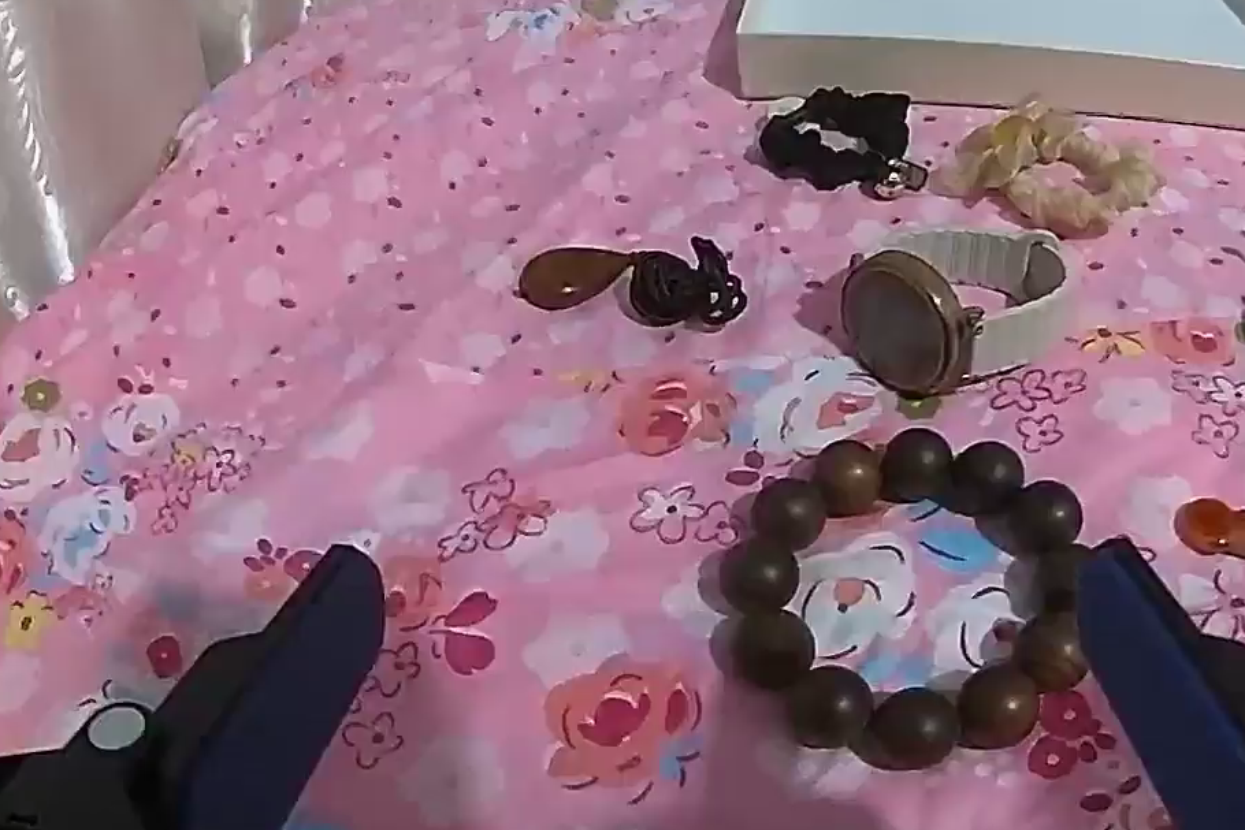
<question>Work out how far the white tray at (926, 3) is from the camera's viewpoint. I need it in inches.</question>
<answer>About 18.5 in.</answer>
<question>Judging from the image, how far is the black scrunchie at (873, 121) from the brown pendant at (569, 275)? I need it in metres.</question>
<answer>About 0.146 m.</answer>
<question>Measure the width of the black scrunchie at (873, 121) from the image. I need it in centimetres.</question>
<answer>About 6.3 cm.</answer>
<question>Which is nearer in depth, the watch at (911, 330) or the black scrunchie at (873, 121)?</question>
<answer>The watch.</answer>
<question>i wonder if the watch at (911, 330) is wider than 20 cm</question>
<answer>No.</answer>
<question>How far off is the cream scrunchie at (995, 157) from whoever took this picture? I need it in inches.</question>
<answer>About 12.4 in.</answer>
